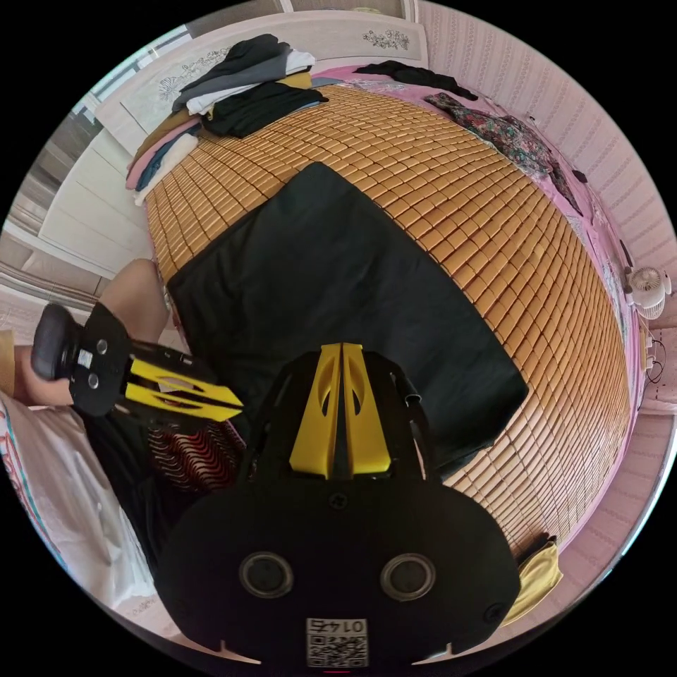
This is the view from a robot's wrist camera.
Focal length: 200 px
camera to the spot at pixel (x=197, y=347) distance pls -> It's about 27.7cm away.
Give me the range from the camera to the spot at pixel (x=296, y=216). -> The camera is 27.9cm from the spot at pixel (x=296, y=216).
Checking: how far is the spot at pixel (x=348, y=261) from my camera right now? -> Roughly 26.9cm.
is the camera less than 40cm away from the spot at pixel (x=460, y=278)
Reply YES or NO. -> YES
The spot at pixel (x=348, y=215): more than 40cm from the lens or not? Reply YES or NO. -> NO
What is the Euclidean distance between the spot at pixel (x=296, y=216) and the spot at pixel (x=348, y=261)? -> 12.2cm
